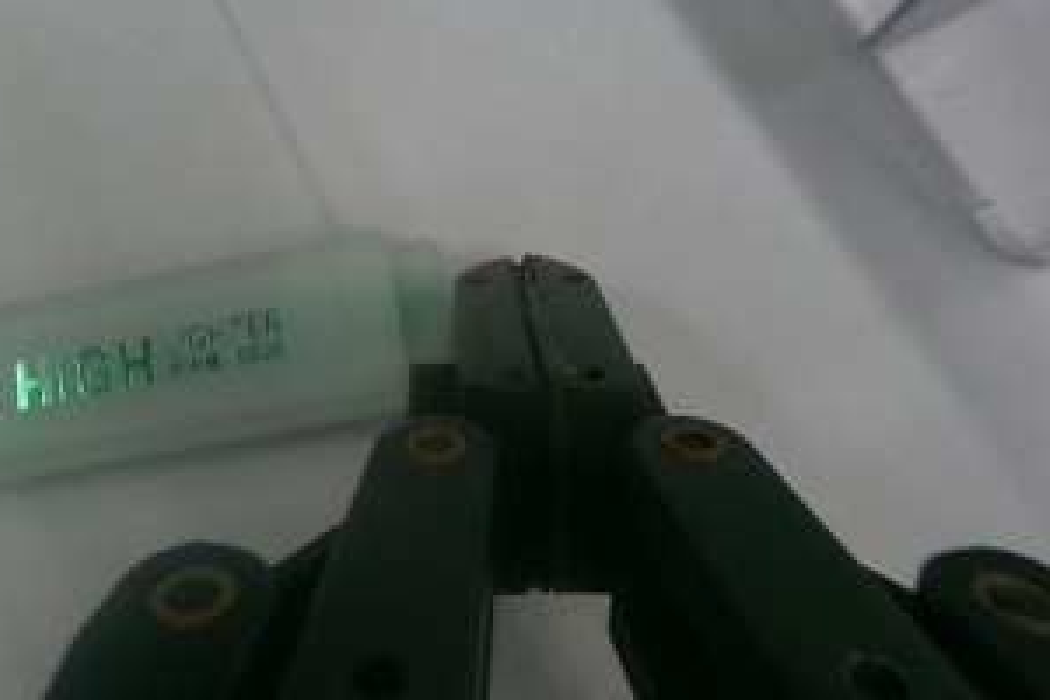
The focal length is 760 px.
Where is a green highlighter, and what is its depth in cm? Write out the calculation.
Pixel: (257, 344)
Edge pixels: (59, 295), (89, 464)
Apparent size = √((89 − 59)² + (464 − 295)²) = 172 px
Actual size ≈ 2.4 cm
Depth = focal length × actual size ÷ apparent size = 760 × 2.4 ÷ 172 = 10.6 cm
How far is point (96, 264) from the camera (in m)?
0.119
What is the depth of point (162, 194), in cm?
12.1
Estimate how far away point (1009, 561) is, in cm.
5.9
